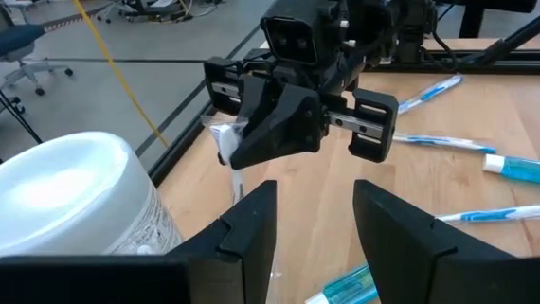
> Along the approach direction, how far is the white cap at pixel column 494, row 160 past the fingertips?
0.276 metres
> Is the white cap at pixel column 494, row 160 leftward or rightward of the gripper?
right
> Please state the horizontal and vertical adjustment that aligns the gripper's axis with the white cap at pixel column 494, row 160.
0.268 metres right, then 0.113 metres down
